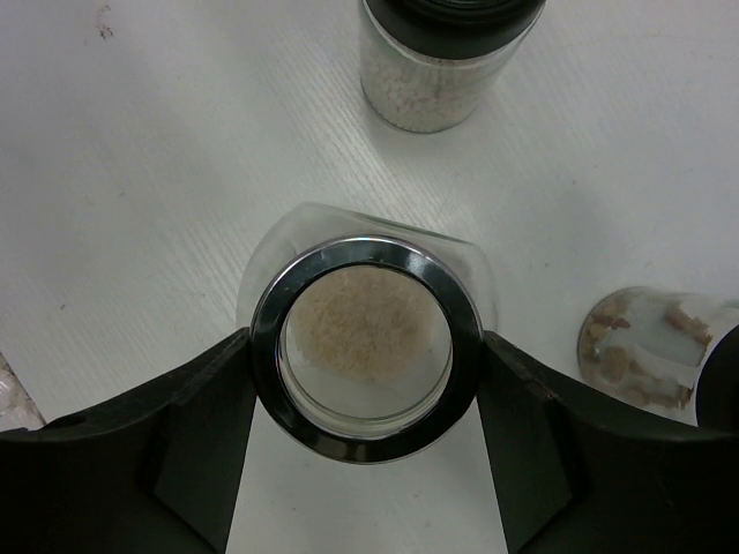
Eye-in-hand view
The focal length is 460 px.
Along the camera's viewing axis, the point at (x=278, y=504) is 24 cm out.
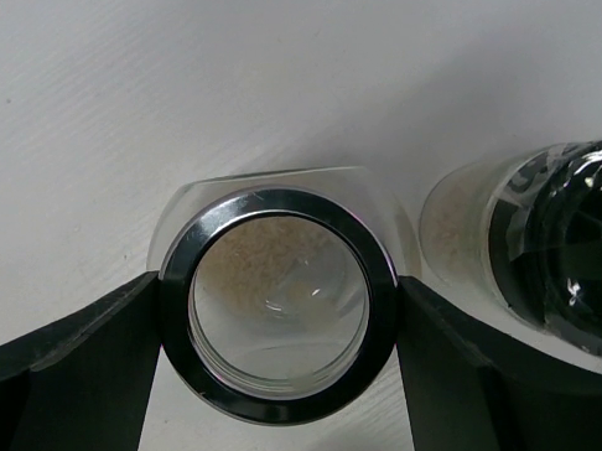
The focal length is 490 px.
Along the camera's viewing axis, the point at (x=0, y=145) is 23 cm out.
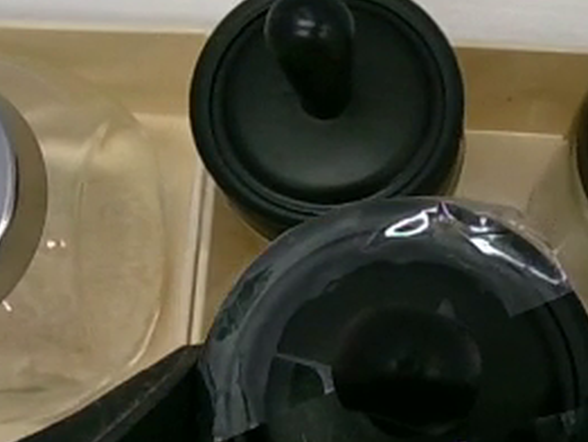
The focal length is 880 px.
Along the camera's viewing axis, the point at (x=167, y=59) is 27 cm out.
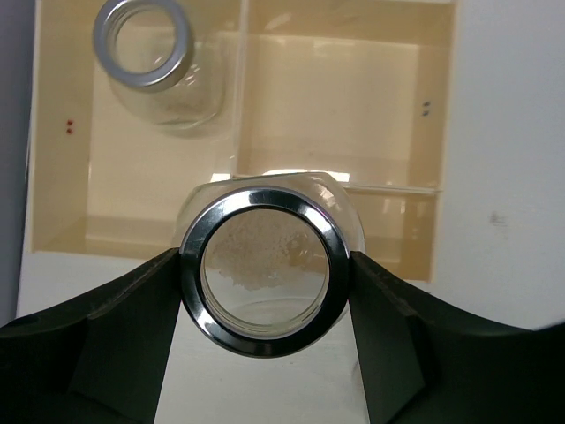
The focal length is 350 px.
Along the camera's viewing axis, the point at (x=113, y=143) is 36 cm out.
